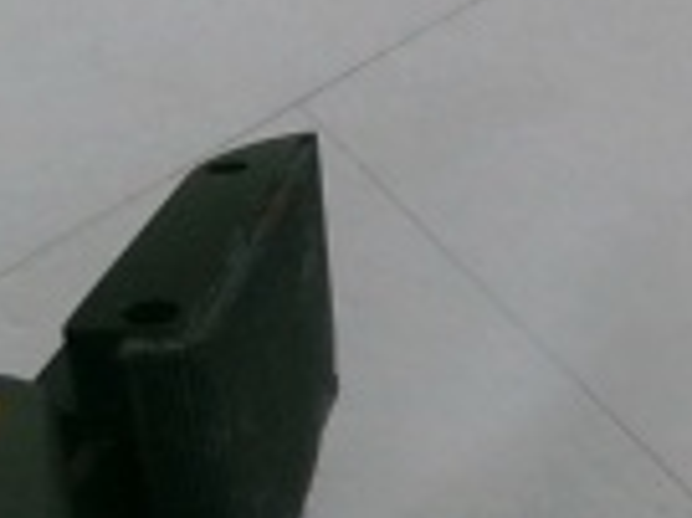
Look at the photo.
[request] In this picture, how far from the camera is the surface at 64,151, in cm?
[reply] About 18.2 centimetres
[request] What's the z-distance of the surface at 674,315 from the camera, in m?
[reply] About 0.160 metres
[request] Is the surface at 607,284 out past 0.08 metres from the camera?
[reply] Yep
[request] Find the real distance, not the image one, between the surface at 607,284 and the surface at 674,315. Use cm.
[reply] About 1.1 centimetres
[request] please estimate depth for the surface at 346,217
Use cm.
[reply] About 17.3 centimetres
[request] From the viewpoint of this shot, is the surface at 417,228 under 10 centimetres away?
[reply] Nope
